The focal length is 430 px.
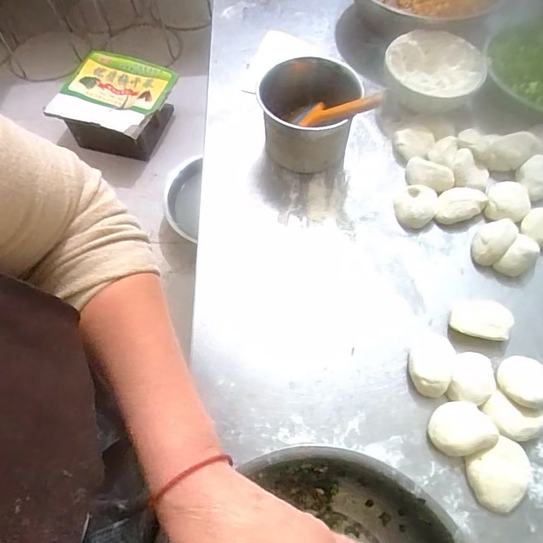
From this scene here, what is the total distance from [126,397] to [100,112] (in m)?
1.461

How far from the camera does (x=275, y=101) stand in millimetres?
657

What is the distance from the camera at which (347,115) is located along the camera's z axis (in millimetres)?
521

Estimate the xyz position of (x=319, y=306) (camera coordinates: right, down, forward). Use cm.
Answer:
(5.7, 4.2, 51.7)

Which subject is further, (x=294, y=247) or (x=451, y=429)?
(x=294, y=247)

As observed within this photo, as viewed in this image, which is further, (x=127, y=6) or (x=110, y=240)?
(x=127, y=6)

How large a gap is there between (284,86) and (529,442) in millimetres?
541

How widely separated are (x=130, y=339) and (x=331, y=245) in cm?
33.6

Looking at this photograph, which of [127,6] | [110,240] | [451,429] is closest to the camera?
[110,240]

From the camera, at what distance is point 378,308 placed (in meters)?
0.507

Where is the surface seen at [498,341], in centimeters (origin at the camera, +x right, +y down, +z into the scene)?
(25.3, 7.8, 48.0)

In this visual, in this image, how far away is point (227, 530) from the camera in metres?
0.212

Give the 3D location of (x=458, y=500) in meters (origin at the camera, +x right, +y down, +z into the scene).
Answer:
(0.181, 0.222, 0.418)

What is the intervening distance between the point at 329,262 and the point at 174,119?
1.373 metres

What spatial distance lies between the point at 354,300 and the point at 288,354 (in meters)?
0.103

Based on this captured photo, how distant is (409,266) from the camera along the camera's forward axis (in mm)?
537

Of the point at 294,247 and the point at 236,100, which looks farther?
the point at 236,100

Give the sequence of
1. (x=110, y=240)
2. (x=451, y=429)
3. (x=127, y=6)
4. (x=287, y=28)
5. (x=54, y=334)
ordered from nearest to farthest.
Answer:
(x=54, y=334), (x=110, y=240), (x=451, y=429), (x=287, y=28), (x=127, y=6)

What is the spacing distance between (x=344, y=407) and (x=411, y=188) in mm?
294

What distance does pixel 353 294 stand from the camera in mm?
519

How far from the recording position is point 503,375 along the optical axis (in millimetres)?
452

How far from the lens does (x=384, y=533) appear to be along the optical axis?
0.400m

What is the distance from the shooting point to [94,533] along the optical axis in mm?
239
